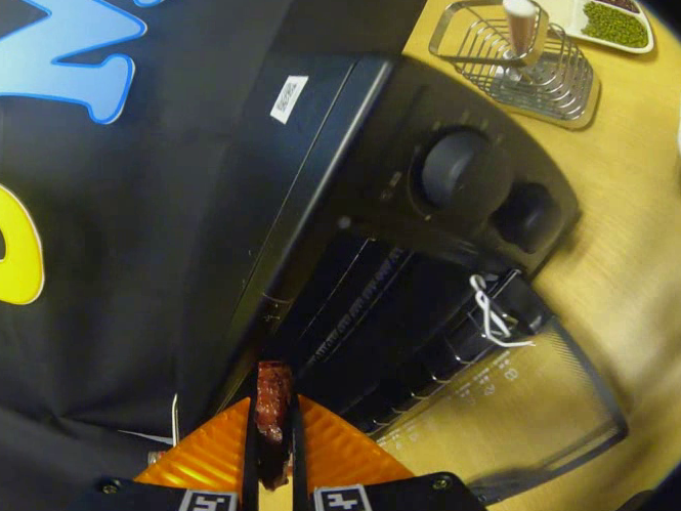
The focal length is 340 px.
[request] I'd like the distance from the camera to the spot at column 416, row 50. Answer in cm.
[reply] 35.8
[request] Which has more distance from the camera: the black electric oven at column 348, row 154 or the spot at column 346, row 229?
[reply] spot at column 346, row 229
